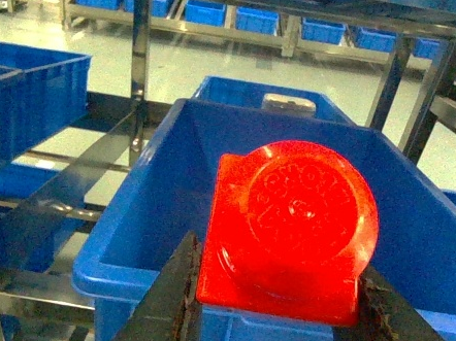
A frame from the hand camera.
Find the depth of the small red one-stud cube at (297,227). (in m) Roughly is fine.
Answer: 0.07 m.
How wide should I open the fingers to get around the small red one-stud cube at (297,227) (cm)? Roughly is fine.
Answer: 3 cm.
